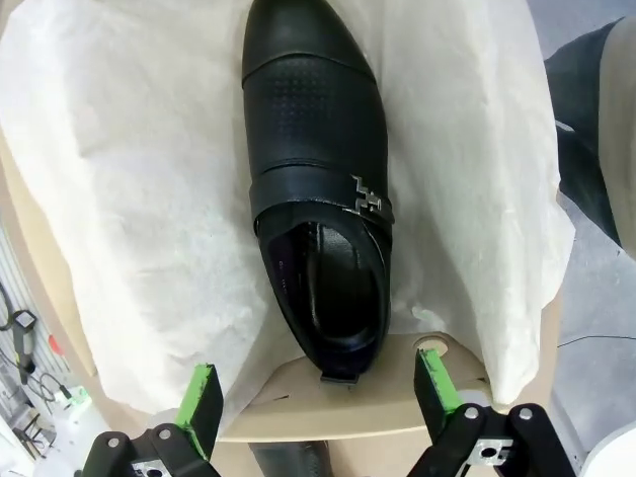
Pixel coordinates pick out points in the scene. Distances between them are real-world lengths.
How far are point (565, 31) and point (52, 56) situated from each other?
144.6 centimetres

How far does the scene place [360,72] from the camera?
8.58 inches

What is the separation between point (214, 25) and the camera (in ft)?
0.81

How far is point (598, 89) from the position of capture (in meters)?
0.32

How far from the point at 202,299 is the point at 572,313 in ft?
4.85

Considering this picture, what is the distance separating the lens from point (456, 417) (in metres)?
0.09

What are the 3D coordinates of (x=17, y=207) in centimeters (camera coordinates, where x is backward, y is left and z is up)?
(-29.2, 31.3, 3.6)

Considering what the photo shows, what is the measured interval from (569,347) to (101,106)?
166.8cm

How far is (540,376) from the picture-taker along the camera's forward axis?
0.31 m

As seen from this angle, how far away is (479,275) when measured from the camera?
0.593 ft

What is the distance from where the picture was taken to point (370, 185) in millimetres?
209

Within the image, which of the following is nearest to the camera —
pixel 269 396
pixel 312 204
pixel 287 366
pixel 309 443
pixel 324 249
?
pixel 312 204

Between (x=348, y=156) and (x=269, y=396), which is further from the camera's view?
(x=269, y=396)

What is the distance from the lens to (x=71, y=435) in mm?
498

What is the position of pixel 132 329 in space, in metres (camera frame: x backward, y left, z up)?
(-0.208, 0.118, -0.057)

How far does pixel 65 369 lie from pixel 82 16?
0.74 m

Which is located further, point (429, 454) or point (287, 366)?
point (287, 366)

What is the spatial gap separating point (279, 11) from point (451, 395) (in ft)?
0.77

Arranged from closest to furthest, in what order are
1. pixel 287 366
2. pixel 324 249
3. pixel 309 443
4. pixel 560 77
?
pixel 324 249, pixel 287 366, pixel 309 443, pixel 560 77

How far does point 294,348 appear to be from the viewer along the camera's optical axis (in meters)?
0.30

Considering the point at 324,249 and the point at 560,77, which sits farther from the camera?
the point at 560,77

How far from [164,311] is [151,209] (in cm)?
6.1

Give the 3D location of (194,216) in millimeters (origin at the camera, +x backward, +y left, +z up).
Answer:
(-211, 73, 14)
